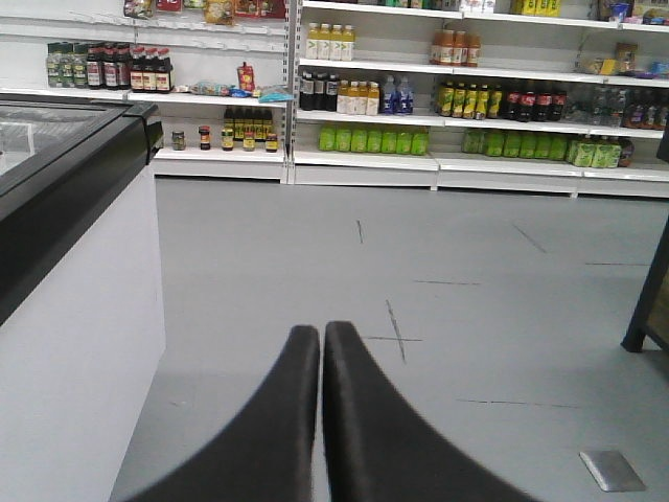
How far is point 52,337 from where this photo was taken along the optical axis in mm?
559

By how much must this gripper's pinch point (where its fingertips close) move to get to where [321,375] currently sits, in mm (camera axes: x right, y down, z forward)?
(0, 12, 29)

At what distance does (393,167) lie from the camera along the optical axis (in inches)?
122.75

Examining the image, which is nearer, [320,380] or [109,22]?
[320,380]

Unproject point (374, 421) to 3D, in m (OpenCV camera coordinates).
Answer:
(0.008, 0.030, 0.081)

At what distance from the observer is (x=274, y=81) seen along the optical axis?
3299mm

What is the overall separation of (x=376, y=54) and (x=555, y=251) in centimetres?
161.4

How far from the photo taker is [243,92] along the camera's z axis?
306.0 cm

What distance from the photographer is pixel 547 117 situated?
10.682ft

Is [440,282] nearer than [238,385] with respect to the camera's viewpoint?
No

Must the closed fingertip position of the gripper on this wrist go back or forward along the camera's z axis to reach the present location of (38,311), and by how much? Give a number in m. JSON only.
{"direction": "forward", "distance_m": 0.401}

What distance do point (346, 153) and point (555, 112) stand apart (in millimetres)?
1327

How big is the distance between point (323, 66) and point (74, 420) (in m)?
2.823

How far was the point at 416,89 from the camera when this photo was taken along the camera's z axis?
334.9 cm

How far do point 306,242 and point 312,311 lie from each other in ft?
1.908

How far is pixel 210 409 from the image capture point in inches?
54.22

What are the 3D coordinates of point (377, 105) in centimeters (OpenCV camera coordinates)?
(33.9, -73.9, 307.5)

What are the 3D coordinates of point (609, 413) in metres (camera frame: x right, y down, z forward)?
(0.817, 0.520, 1.472)

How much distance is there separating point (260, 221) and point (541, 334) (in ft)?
4.490

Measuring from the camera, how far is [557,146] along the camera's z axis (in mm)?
3371

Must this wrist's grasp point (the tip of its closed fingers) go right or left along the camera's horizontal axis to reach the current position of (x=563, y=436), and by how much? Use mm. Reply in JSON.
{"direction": "right", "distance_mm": 641}

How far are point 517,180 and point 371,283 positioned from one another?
162.3cm

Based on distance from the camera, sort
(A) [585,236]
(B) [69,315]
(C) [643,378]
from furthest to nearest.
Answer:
1. (A) [585,236]
2. (C) [643,378]
3. (B) [69,315]

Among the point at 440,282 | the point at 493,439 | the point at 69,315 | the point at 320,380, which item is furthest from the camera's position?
the point at 440,282

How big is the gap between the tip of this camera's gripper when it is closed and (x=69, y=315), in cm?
56.4

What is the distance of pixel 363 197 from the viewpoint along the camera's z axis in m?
2.999

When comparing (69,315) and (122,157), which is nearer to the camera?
(69,315)
